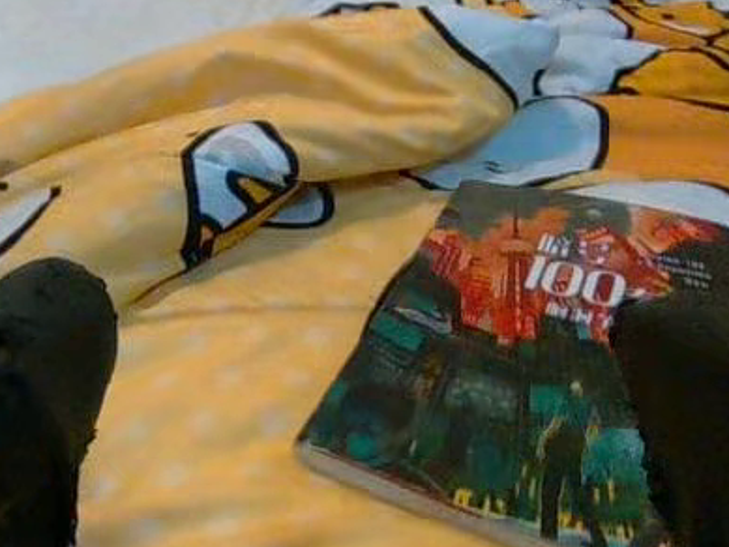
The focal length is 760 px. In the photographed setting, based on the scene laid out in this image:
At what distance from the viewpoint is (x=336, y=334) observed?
0.31m

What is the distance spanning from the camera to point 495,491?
24.7 cm

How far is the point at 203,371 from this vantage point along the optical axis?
290 millimetres

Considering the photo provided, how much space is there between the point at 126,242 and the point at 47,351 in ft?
0.80

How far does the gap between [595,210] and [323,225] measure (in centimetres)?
12.7

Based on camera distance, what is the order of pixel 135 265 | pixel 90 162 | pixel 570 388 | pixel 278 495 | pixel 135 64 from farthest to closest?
pixel 135 64, pixel 90 162, pixel 135 265, pixel 570 388, pixel 278 495

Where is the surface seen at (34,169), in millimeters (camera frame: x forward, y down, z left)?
(385, -54, 173)

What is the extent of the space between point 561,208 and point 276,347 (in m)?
0.15

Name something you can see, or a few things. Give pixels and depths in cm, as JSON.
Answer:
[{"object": "paperback book", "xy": [516, 364], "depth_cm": 28.7}]

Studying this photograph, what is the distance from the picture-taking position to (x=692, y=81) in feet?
1.62

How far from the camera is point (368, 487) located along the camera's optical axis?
0.25 metres

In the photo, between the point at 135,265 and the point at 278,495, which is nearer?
the point at 278,495

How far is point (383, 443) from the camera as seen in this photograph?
26.1 centimetres

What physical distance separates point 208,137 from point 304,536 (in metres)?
0.19

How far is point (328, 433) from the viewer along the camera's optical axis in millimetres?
264

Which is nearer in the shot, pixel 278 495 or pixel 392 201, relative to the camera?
pixel 278 495

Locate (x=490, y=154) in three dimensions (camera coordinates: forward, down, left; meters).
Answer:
(0.421, -0.066, -0.069)

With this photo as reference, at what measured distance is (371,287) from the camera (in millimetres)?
332
